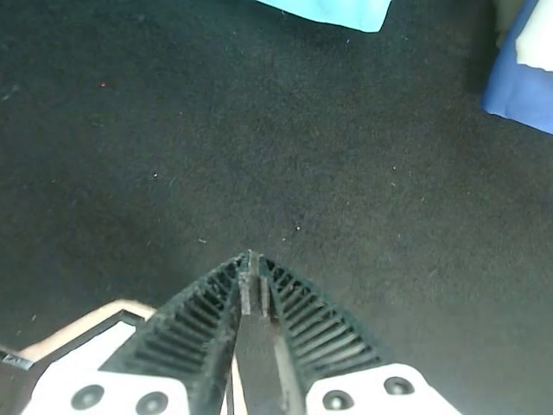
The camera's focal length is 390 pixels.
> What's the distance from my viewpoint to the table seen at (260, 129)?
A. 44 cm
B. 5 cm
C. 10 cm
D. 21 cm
D
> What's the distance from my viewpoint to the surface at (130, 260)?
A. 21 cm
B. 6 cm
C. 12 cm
A
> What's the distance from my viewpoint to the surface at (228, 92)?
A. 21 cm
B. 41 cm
A
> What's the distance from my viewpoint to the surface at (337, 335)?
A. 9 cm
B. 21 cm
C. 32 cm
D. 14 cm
A
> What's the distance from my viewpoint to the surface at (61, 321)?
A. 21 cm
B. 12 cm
A
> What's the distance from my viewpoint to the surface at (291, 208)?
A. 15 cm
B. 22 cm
B
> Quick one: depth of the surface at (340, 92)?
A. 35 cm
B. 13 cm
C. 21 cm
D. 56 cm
C
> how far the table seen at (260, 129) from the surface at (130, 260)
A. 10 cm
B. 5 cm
A
